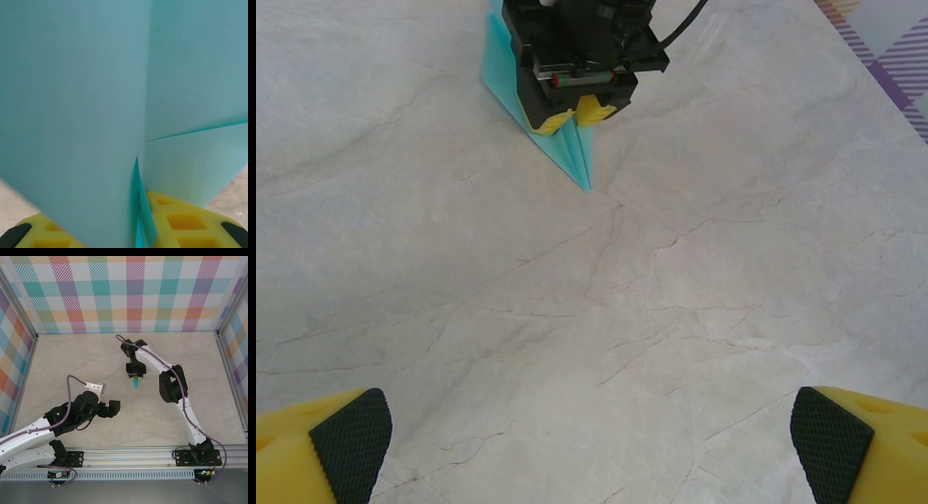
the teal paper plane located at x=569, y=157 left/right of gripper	left
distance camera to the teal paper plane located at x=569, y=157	34 cm
